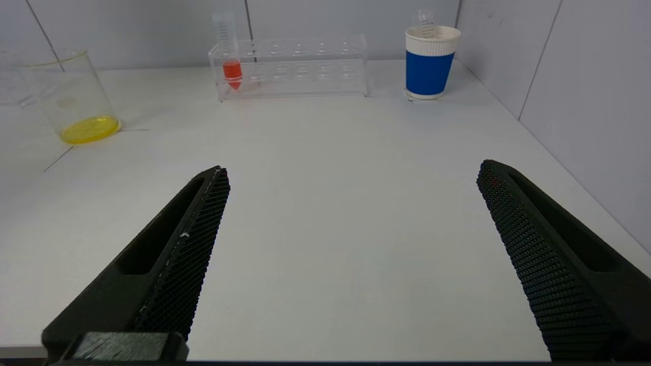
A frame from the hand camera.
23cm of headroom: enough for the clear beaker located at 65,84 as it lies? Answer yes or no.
Yes
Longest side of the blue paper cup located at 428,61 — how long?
About 8.9cm
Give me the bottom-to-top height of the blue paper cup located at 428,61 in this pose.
About 9.0cm
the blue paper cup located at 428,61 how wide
About 6.3cm
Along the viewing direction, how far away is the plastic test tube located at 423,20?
About 62.8cm
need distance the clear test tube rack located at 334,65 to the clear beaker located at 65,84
About 38.1cm
